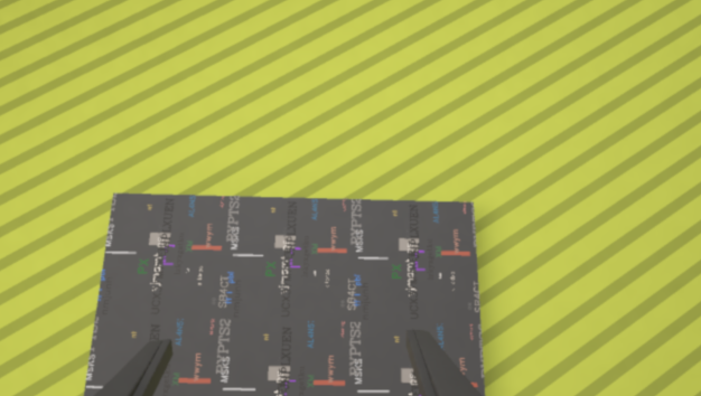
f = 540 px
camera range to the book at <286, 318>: 12.6 inches
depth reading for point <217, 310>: 12.5 inches
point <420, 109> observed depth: 14.7 inches
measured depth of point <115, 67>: 14.6 inches
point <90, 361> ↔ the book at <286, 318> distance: 4.4 inches
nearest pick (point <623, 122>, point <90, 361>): point <90, 361>
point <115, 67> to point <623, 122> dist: 13.9 inches
